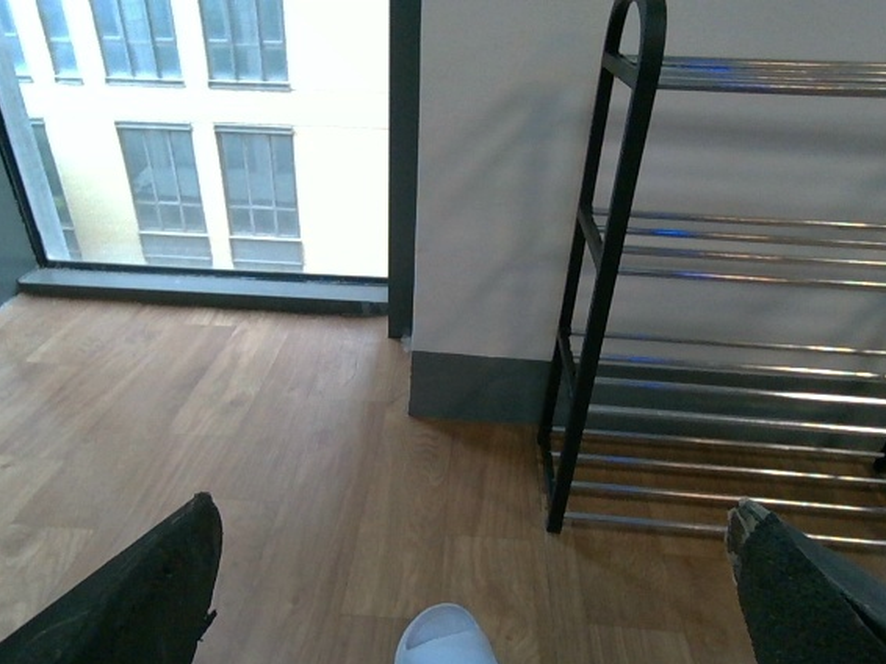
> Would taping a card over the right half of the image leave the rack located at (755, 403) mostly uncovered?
no
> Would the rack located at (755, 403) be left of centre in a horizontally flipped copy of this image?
yes
